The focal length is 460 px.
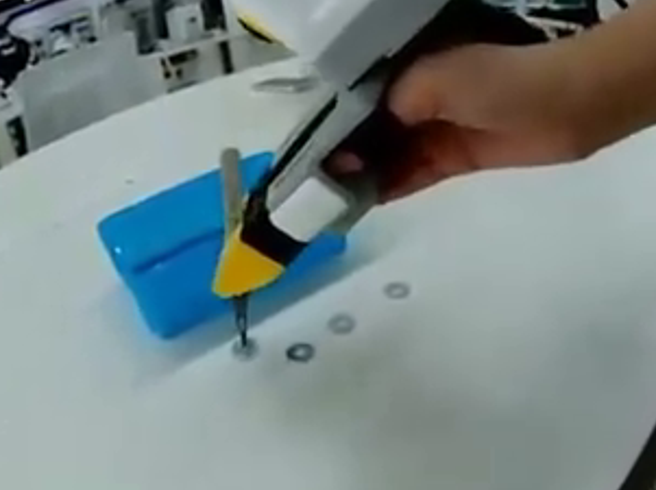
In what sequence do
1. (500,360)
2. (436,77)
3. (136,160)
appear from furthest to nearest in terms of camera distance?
1. (136,160)
2. (500,360)
3. (436,77)

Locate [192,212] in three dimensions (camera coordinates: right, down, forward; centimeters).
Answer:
(-11.4, -3.0, 37.9)

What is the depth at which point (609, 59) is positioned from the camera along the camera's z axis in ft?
0.474

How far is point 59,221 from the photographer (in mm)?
496

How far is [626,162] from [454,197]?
25.0 centimetres

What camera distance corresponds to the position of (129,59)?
1.587m

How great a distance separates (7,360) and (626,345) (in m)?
0.440

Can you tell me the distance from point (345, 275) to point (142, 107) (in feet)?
2.815

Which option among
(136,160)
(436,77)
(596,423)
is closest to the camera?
(436,77)

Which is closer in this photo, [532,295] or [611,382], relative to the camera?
[611,382]

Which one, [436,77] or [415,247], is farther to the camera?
[415,247]

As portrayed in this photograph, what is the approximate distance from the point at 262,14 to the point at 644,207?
0.391 meters

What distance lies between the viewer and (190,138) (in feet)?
2.198

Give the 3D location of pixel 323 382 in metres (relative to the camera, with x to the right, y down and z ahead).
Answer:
(-0.002, 0.074, 0.241)

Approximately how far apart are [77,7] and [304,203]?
5.172 metres

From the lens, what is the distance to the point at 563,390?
0.213 meters

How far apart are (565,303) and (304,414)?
0.596ft

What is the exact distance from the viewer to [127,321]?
1.021 feet

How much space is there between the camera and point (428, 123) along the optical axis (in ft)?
0.684

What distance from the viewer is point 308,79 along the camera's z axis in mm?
915

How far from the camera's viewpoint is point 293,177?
18.5 cm

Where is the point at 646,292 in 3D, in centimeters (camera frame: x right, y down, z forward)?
(22.5, 2.6, 26.8)

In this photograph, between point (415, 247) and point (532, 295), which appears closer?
point (532, 295)
